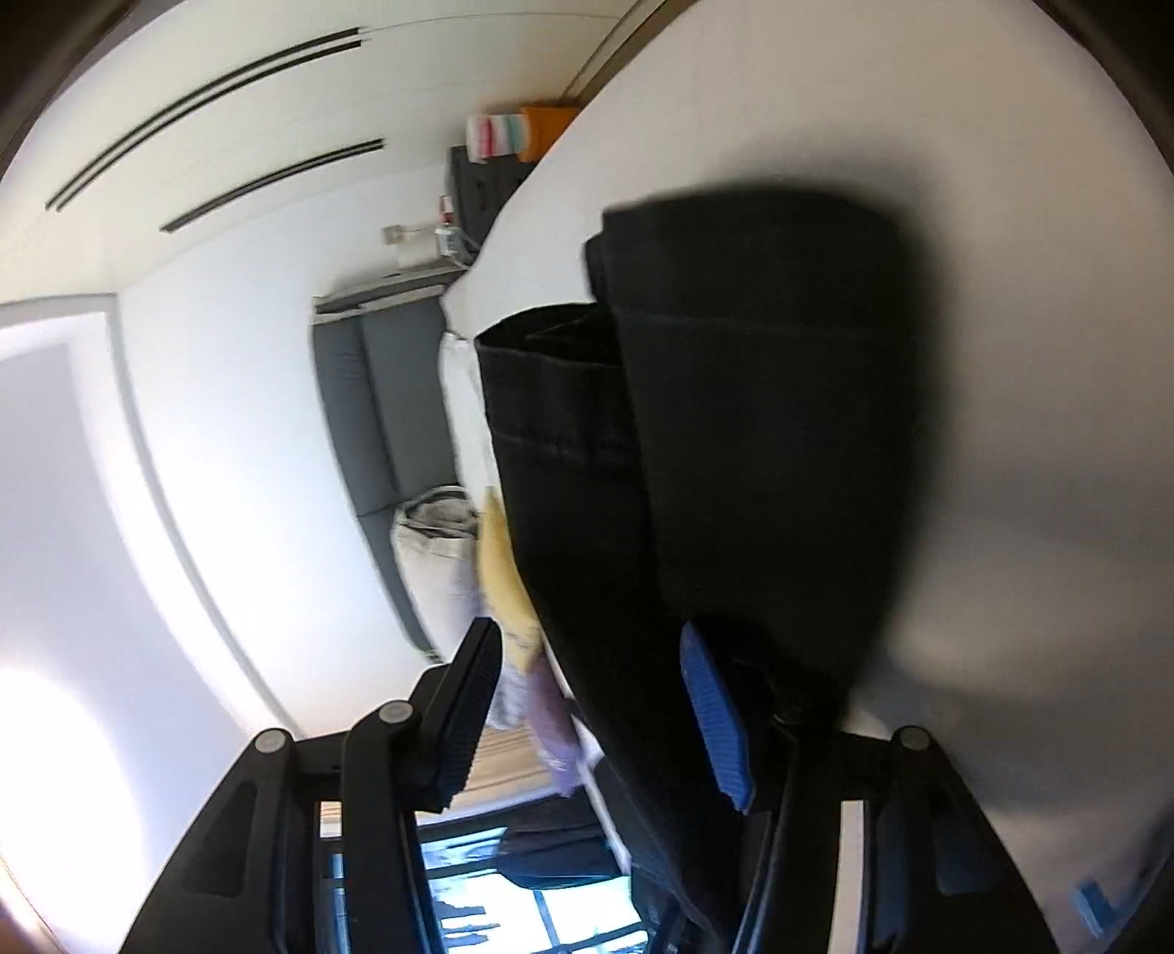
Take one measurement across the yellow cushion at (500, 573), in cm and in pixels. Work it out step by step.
Physical span ≈ 43.7 cm
Endpoints: (481, 513), (529, 664)
Span in the image = sqrt((529 - 481)^2 + (664 - 513)^2) = 158 px
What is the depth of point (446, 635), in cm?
175.7
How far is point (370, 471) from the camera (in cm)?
207.3
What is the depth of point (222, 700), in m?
2.340
